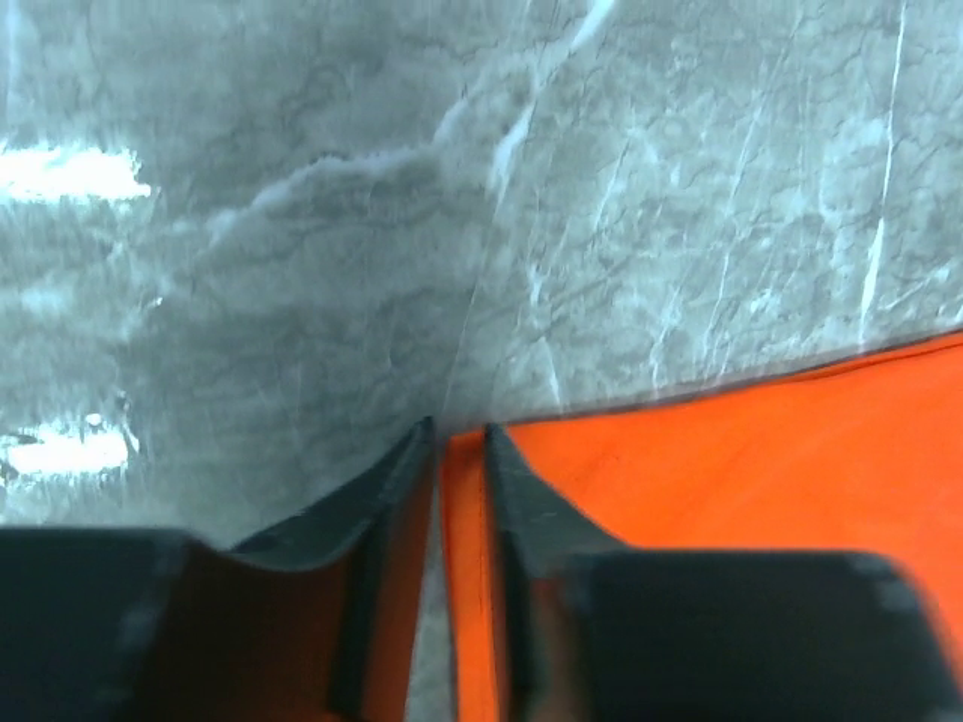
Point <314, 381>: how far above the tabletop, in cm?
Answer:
Relative to the tabletop, the height of point <314, 381> is 0.0 centimetres.
